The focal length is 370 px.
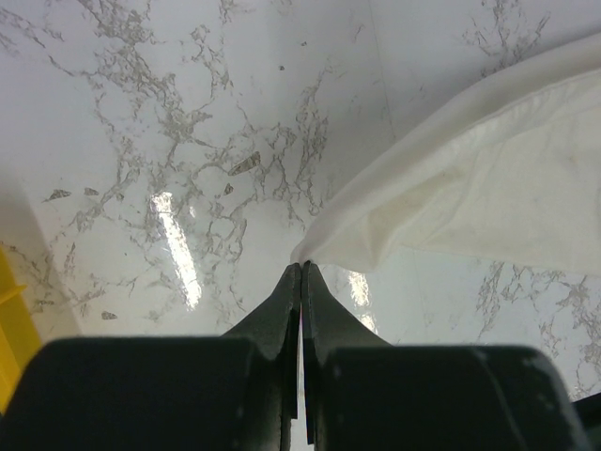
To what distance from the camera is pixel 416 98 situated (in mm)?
275

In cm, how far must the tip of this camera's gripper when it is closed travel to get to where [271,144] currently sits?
14.0

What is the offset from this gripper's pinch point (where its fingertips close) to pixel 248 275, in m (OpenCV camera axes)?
(-0.042, 0.018, 0.129)

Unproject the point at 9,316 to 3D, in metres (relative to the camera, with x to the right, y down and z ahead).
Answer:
(-0.185, 0.056, 0.228)

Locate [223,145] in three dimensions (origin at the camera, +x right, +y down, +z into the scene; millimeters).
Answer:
(-58, -57, 257)

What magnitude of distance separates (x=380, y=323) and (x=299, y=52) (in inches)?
8.62

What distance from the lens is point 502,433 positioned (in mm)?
29

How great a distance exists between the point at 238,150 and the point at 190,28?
0.276ft

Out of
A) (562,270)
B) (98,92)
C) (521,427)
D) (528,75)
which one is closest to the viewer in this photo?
(521,427)

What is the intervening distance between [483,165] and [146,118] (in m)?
0.247

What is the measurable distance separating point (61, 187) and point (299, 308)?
22.2 centimetres

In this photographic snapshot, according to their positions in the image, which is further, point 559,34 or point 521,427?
point 559,34

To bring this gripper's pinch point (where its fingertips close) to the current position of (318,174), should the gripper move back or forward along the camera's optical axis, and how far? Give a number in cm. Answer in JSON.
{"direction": "forward", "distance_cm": 12.4}

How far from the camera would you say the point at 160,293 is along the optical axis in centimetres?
26.9

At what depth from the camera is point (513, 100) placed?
10.60 inches

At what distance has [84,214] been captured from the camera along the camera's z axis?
250 millimetres

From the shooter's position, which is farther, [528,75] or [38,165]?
[528,75]

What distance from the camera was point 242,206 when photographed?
268 millimetres

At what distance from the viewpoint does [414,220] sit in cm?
28.5

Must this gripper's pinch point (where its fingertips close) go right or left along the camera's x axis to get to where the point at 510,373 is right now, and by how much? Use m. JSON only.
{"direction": "right", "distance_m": 0.020}

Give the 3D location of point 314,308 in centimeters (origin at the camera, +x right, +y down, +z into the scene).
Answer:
(0.2, 2.1, 9.7)

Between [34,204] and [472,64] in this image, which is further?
[472,64]

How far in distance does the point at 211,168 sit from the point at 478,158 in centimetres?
19.9

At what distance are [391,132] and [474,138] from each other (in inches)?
2.40

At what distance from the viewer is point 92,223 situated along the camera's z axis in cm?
25.2

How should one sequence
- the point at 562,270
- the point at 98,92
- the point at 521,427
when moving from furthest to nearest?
the point at 562,270
the point at 98,92
the point at 521,427

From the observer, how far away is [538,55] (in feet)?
0.925
